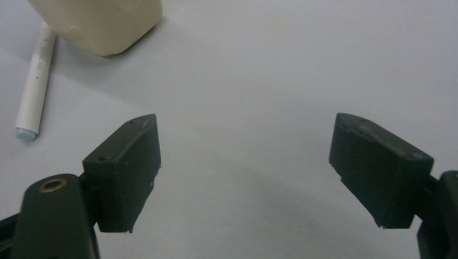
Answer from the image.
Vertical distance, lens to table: 5 inches
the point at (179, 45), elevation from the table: 0 inches
